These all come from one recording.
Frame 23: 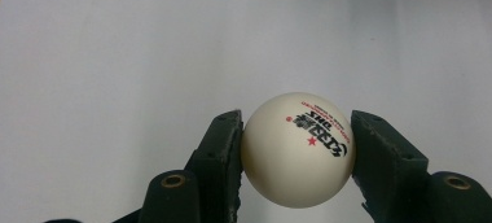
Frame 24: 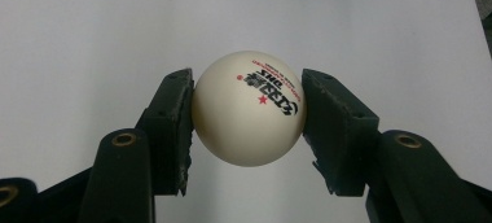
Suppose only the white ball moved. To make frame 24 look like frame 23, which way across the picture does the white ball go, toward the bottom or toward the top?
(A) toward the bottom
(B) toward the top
(A) toward the bottom
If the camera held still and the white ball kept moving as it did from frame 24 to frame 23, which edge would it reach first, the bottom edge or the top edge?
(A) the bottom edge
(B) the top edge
(A) the bottom edge
